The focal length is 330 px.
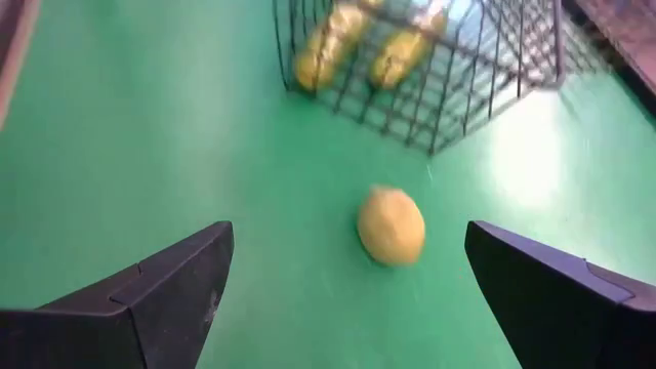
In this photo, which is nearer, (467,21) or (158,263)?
(158,263)

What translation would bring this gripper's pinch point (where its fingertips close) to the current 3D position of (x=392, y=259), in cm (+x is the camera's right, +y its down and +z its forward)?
(3.4, 3.3, 12.5)

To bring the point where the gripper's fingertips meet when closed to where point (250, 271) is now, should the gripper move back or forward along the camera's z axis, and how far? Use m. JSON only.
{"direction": "forward", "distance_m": 0.122}

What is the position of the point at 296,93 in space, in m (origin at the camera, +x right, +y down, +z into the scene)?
(-0.030, -0.088, 0.320)

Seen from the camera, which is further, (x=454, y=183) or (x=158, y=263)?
(x=454, y=183)

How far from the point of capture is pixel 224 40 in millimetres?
332

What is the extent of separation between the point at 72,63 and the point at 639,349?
371 mm

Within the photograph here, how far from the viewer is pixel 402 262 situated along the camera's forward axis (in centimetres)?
23.3

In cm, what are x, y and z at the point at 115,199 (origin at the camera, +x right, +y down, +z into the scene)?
(-14.9, 0.9, 23.3)

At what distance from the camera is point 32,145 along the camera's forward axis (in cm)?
23.7

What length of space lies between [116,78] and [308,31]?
196mm

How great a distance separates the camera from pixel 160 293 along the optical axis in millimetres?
68

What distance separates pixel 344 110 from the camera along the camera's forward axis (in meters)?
0.32

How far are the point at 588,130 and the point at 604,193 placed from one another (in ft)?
0.30

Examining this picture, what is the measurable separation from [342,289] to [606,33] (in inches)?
23.31

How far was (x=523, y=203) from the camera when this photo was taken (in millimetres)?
320

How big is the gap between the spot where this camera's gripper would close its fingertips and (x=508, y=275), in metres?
0.04

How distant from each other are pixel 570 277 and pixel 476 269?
3.6cm

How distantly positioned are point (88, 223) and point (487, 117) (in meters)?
0.38

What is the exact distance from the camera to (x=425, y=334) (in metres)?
0.24

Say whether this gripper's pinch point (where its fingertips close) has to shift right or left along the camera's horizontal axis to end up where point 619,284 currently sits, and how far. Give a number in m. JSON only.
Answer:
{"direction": "right", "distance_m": 0.047}

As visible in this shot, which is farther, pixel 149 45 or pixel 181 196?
pixel 149 45

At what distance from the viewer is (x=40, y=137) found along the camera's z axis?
241 millimetres

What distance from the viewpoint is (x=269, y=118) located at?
29.8 centimetres

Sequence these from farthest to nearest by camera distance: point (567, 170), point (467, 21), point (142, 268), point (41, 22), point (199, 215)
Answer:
1. point (467, 21)
2. point (567, 170)
3. point (41, 22)
4. point (199, 215)
5. point (142, 268)

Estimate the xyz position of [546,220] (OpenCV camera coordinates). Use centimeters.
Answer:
(20.8, 3.3, 31.6)

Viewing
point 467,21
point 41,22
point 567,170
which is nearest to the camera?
point 41,22
